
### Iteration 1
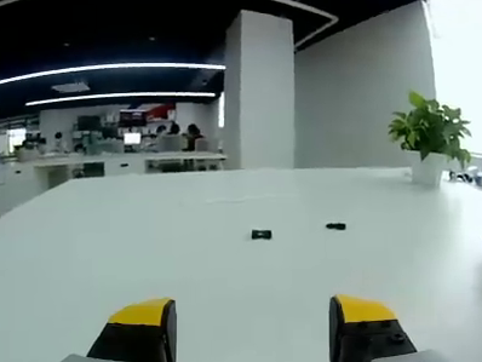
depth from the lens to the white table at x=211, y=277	25.0 cm
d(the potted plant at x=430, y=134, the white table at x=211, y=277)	90.1 cm
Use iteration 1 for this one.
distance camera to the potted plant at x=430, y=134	73.1 cm

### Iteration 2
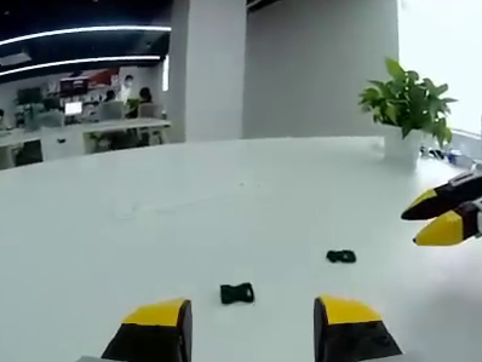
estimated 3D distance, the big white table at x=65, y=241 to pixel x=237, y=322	24.7 cm
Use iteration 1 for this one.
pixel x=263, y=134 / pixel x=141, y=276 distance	266.0 cm
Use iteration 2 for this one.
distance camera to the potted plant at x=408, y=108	67.3 cm
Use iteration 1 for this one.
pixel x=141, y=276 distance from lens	24.3 cm
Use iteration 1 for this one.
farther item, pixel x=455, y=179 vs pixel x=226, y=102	pixel x=226, y=102
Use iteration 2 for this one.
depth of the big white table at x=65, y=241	27.1 cm
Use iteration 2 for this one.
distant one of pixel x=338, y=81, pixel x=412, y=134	pixel x=338, y=81
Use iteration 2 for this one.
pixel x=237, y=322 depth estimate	18.1 cm
